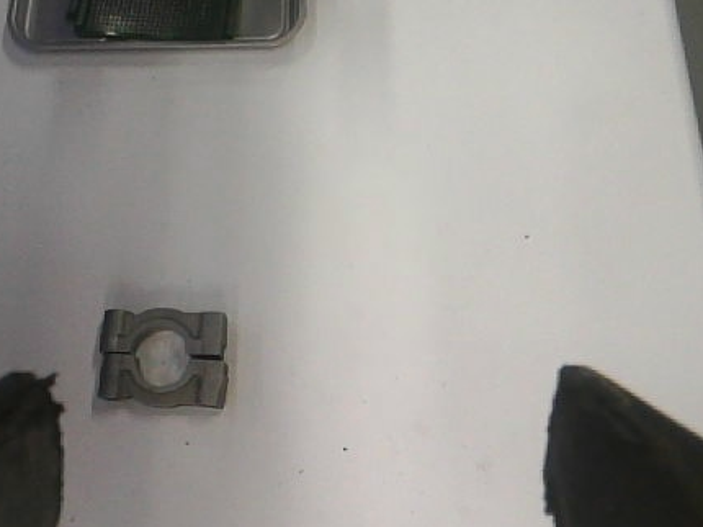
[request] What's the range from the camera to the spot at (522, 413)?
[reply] That's 33.7 centimetres.
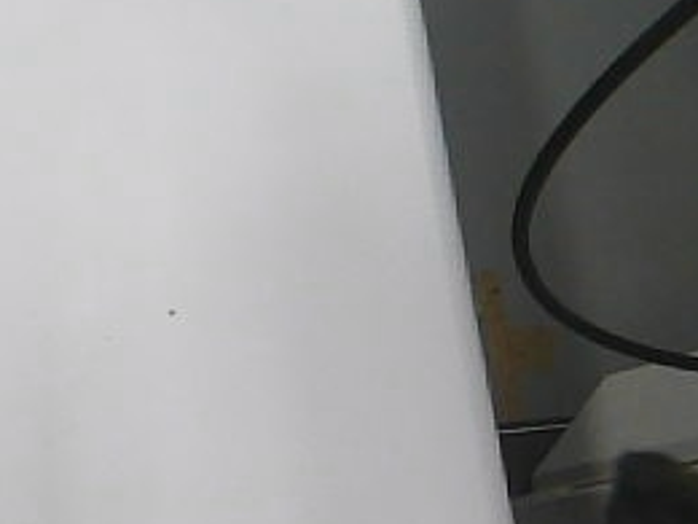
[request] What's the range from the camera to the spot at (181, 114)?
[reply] That's 37.1 centimetres.
